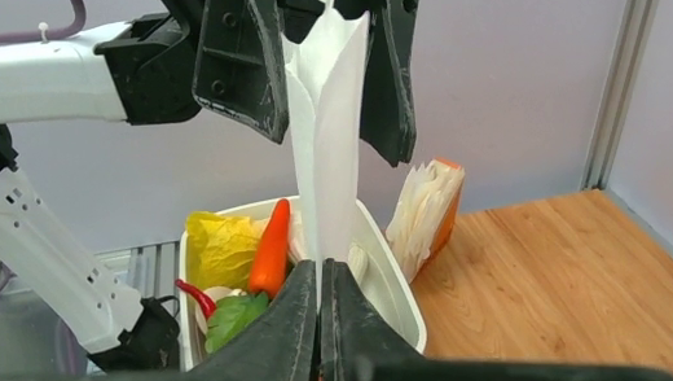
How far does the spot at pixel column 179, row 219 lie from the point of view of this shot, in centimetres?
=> Its depth is about 89.0 centimetres.
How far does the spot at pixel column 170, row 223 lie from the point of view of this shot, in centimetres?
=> Its depth is about 89.1 centimetres.
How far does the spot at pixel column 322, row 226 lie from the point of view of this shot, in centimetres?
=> Its depth is about 13.3 centimetres.
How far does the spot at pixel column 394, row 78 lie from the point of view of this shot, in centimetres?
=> Its depth is about 22.9 centimetres.
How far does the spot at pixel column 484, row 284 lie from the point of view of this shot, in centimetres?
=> Its depth is about 79.5 centimetres.
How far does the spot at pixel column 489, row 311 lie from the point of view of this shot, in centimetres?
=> Its depth is about 75.4 centimetres.
